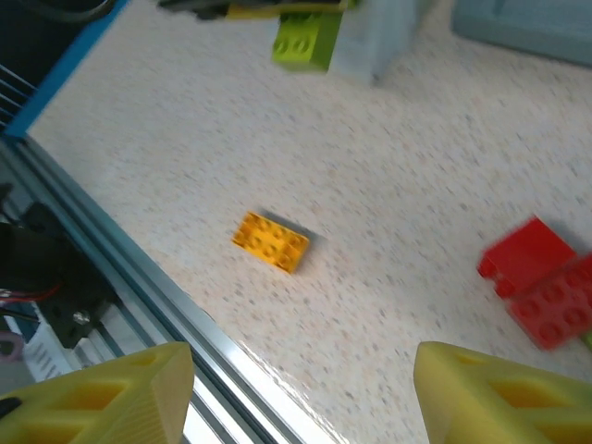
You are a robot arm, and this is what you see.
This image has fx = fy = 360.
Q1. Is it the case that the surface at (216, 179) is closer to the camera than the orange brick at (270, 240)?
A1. No

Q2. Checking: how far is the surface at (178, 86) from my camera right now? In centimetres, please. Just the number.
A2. 42.6

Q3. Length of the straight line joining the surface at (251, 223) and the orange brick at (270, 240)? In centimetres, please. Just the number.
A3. 2.5

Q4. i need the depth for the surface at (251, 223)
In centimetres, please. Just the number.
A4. 30.2

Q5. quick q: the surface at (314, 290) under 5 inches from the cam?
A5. No

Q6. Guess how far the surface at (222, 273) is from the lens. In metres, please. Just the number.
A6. 0.320

